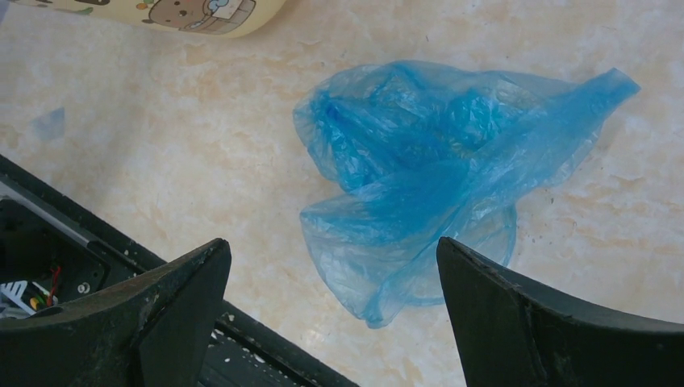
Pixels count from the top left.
Could you tell me how far to the left or right the pale yellow tapered plastic bin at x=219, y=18 is from the fingers?
[A] left 0.11 m [B] right 0.11 m
[A] left 0.11 m
Could you tell me how far to the left or right the blue trash bag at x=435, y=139 is from the fingers?
[A] right 0.09 m [B] left 0.09 m
[A] right 0.09 m
Forward distance along the gripper's pointing direction, fingertips to the pale yellow tapered plastic bin?
[A] 0.26 m [B] 0.12 m
[A] 0.26 m
